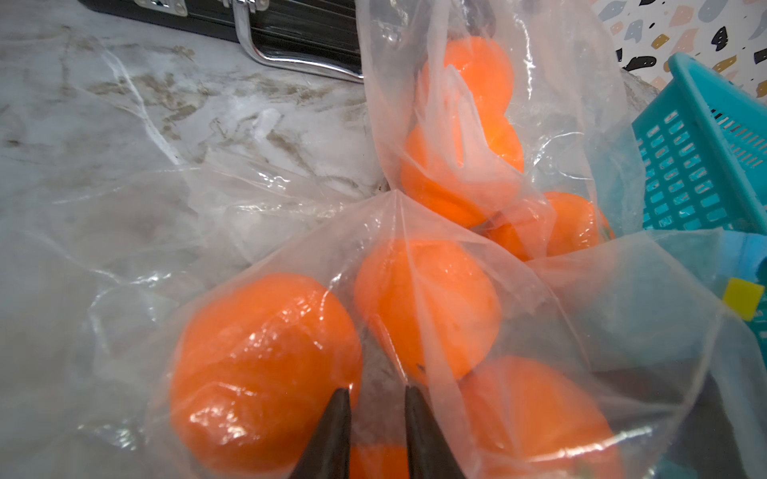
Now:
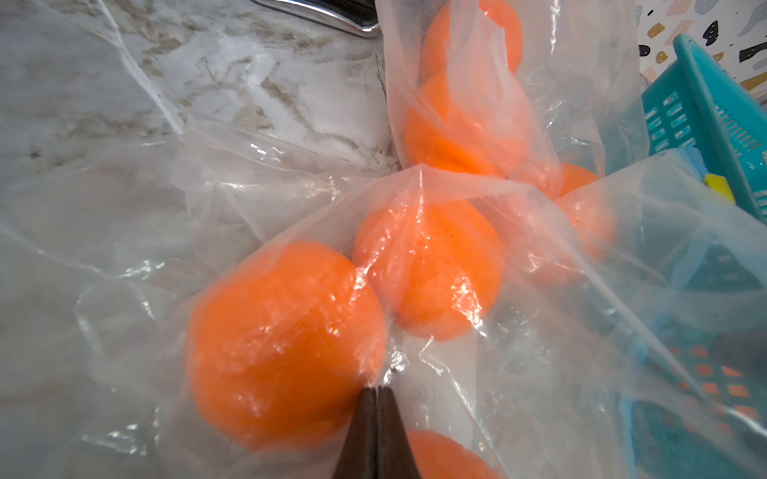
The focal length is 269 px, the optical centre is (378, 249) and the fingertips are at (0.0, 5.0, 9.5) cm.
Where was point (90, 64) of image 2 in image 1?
[119, 136]
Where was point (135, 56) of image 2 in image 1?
[157, 125]
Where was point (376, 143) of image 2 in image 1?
[375, 181]
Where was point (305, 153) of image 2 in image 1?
[308, 182]
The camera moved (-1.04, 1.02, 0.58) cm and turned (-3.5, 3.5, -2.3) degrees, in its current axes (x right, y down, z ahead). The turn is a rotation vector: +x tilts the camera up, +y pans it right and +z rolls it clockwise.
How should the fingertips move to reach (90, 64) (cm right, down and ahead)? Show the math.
Match in image 1: (119, 136)
Lens distortion: small, but non-square pixels can throw off triangulation
Estimated depth ≈ 13.0 cm
Right of the camera ≈ -13.9 cm
Down from the camera ≈ -8.4 cm
Offset = (right, down, depth) - fingertips = (-13.9, -8.4, 13.0) - (0.0, 5.0, 9.5) = (-13.9, -13.4, 3.5) cm
Between the fingers? no
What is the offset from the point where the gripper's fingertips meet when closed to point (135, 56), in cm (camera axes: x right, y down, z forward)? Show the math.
Match in image 1: (157, 125)
Lens distortion: small, but non-square pixels can throw off triangulation
Estimated depth ≈ 13.9 cm
Right of the camera ≈ -12.6 cm
Down from the camera ≈ -9.4 cm
Offset = (right, down, depth) - fingertips = (-12.6, -9.4, 13.9) - (0.0, 5.0, 9.5) = (-12.6, -14.4, 4.4) cm
Between the fingers? no
